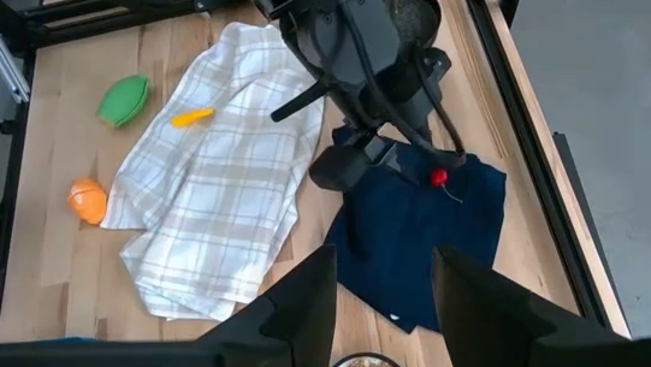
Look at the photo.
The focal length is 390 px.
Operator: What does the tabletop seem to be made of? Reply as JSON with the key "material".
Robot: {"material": "wood"}
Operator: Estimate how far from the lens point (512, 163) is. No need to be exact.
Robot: ~49 centimetres.
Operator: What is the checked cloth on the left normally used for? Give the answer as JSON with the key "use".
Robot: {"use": "drying dishes or hands"}
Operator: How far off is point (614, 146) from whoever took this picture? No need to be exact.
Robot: ~129 centimetres.
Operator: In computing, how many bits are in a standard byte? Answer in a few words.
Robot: Eight bits
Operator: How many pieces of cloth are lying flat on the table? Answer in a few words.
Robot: Two
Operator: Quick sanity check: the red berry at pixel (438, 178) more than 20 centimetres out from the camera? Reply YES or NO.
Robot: YES.
